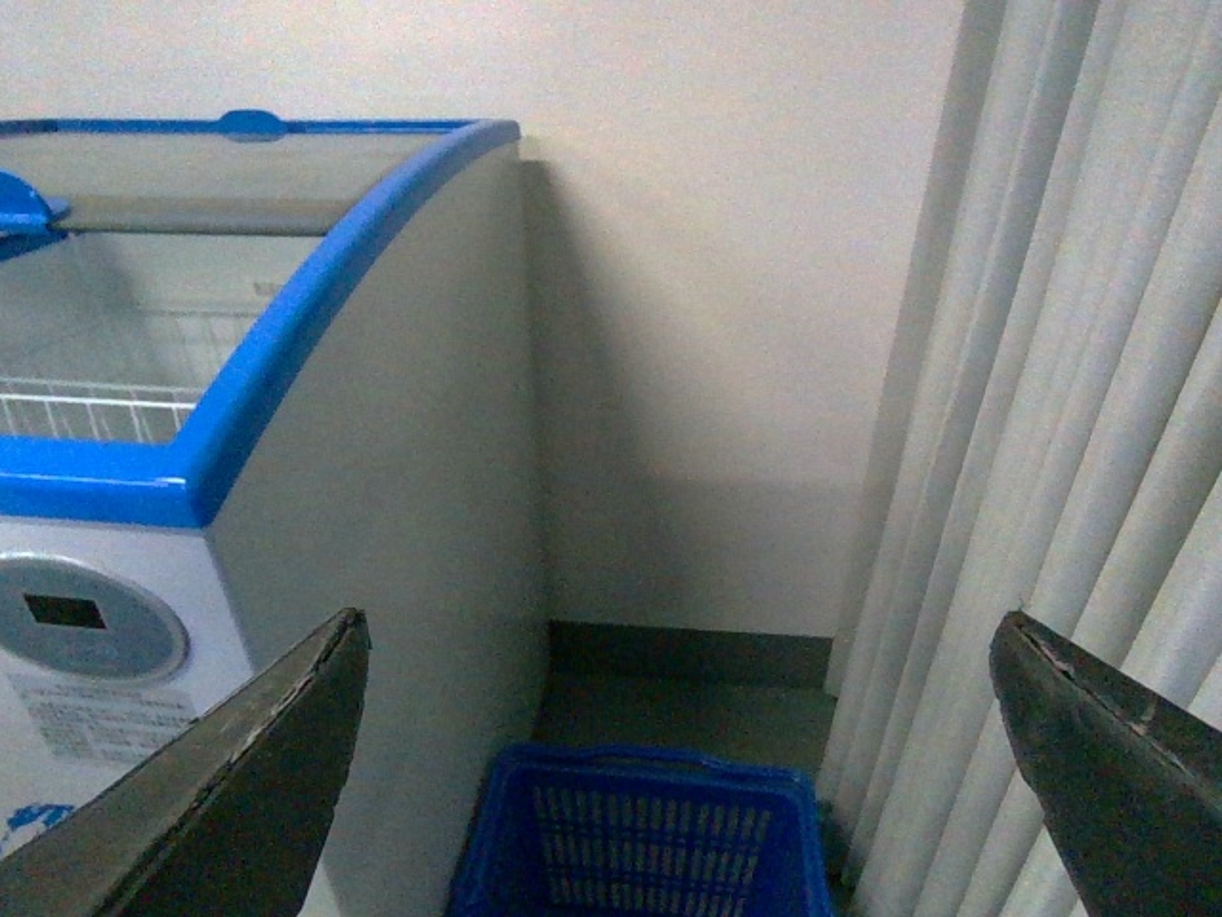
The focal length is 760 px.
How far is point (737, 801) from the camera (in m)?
0.753
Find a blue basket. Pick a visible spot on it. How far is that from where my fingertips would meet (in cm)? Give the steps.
Where the fingertips would meet: at (671, 638), depth ≈ 10.0 cm
Blue basket: at (650, 841), depth ≈ 80.4 cm
Ahead = object depth − fingertip depth = 80.4 − 10.0 = 70.4 cm
Right of the fingertips ≈ 3.3 cm
Down from the fingertips ≈ 37.5 cm
Straight-line distance = √(ahead² + right² + down²) = √(70.4² + 3.3² + 37.5²) = 79.8 cm
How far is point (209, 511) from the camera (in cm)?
29.8
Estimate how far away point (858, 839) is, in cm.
82.3
